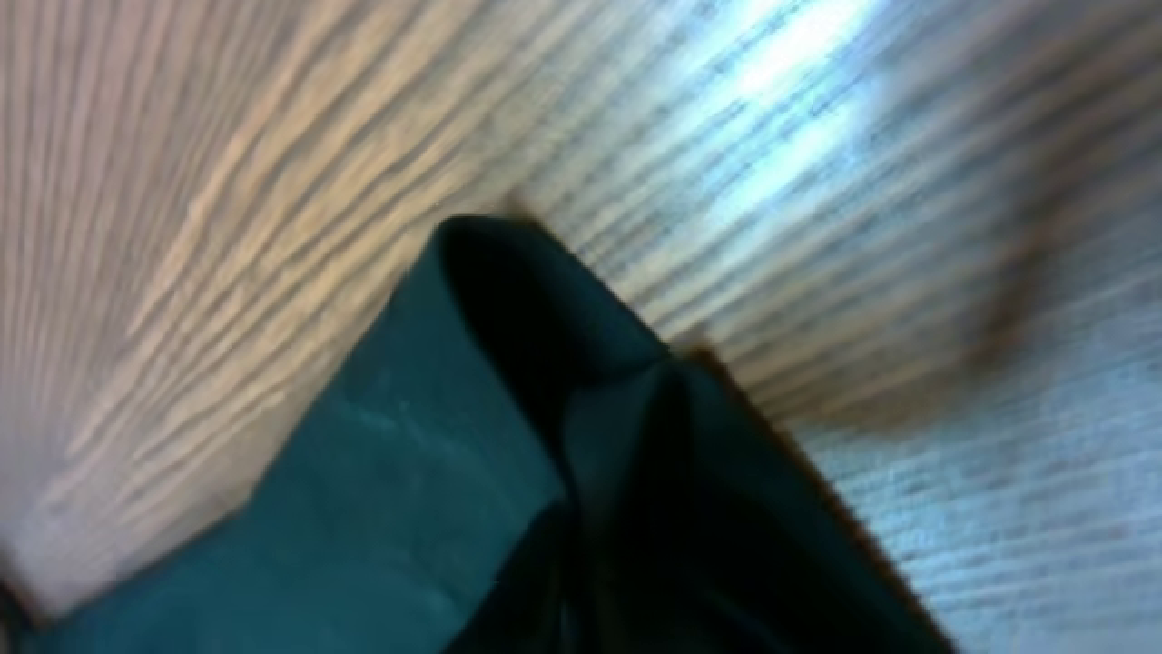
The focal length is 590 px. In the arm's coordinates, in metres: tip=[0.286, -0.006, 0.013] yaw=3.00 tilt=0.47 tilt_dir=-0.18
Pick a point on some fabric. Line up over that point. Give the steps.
Fabric: pixel (498, 493)
Where the gripper would land: (614, 485)
Error right in the picture ≈ -0.030 m
Error up in the picture ≈ -0.017 m
Picture right, in the arm's axes = (cos(yaw), sin(yaw)) = (cos(3.00), sin(3.00)) = (-0.990, 0.141)
Picture up, in the arm's axes = (-sin(yaw), cos(yaw)) = (-0.141, -0.990)
Move = error right × picture right + error up × picture up = -0.030 × (-0.990, 0.141) + (-0.017) × (-0.141, -0.990) = (0.032, 0.013) m
Target = tip + move = (0.286, -0.006) + (0.032, 0.013) = (0.318, 0.007) m
Length of the move = √(0.032² + 0.013²) = 0.035 m
Already lined up (within 0.02 m)? 0.035 ≥ 0.02, so no
